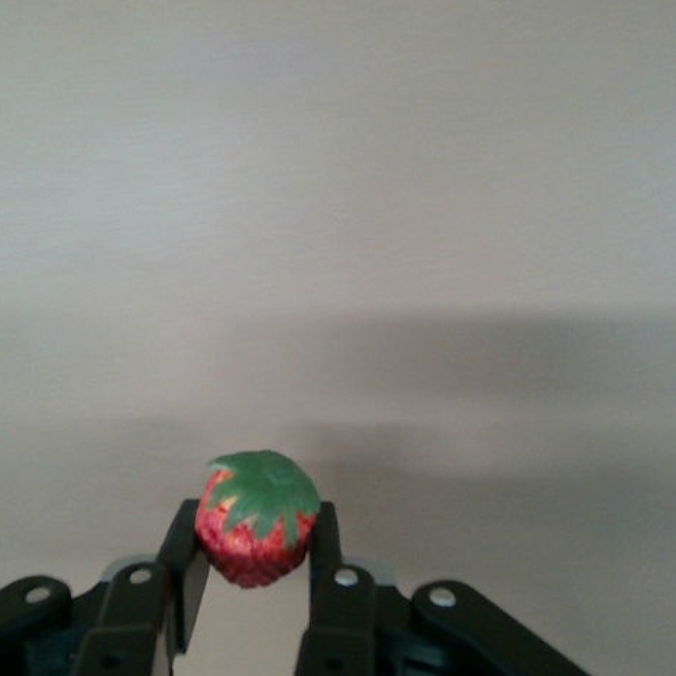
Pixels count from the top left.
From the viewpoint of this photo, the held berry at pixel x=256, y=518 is 13 cm away.
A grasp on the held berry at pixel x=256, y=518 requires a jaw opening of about 3 cm.
